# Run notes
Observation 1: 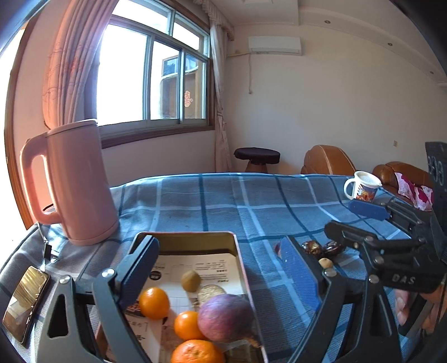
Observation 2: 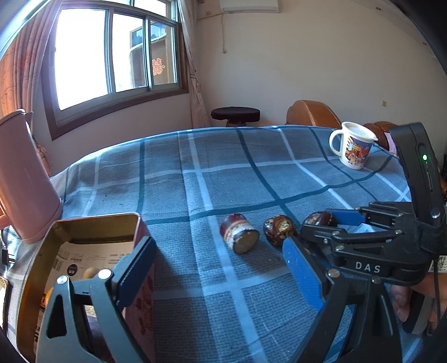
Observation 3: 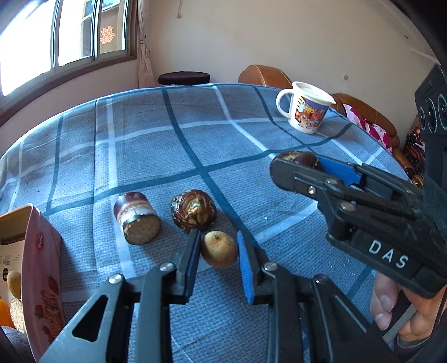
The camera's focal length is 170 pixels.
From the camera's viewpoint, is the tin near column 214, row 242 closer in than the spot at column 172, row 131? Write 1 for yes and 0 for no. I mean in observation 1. 1
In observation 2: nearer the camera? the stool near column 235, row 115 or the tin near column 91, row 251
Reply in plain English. the tin
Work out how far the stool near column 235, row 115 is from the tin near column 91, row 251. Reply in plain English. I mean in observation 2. About 1.933 meters apart.
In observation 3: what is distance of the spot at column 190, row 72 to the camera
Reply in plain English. The spot at column 190, row 72 sits about 1.721 meters away.
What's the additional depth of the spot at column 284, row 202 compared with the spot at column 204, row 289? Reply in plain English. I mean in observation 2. by 0.100 meters
